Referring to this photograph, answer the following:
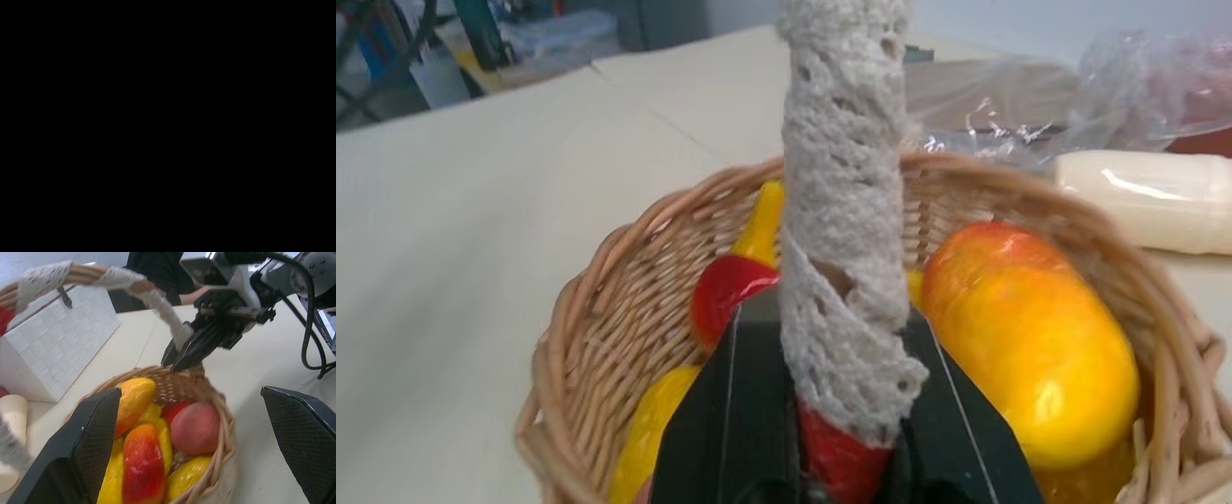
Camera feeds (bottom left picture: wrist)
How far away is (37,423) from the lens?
408 millimetres

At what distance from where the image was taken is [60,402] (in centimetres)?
44.9

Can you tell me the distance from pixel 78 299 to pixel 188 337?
38.4cm

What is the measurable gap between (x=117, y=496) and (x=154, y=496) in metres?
0.041

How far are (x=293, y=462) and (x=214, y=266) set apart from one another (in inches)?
6.06

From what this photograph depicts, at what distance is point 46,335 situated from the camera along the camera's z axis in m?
0.399

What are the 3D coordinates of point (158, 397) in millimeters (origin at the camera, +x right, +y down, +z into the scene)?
(-16, 29, 318)

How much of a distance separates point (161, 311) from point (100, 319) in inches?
16.83

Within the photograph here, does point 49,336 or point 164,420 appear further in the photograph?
point 49,336

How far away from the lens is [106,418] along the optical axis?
81 mm

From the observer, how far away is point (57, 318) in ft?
1.365

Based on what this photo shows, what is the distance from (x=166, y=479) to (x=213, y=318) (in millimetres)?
179

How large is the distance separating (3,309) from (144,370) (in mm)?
190

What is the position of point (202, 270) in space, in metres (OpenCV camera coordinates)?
(0.030, -0.096, 0.180)

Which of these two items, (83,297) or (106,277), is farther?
(83,297)

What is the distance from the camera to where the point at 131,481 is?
8.00 inches

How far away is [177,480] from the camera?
21.8 centimetres

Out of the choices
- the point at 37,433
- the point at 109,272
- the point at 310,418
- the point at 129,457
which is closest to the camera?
the point at 310,418

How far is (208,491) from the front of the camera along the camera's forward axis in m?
0.154

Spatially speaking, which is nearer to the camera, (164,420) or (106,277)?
(106,277)

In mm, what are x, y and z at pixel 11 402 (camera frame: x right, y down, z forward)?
(-319, 48, 413)

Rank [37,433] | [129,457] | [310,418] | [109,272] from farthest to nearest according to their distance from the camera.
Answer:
[37,433]
[129,457]
[109,272]
[310,418]

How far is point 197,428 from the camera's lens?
22.2cm
